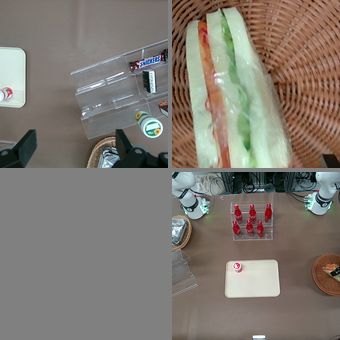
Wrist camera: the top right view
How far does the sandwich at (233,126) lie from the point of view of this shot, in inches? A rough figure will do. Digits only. 7
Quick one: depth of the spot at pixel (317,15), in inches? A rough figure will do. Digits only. 9
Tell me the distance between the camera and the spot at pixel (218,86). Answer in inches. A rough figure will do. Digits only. 8
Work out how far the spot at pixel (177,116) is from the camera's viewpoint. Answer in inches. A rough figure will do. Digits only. 11
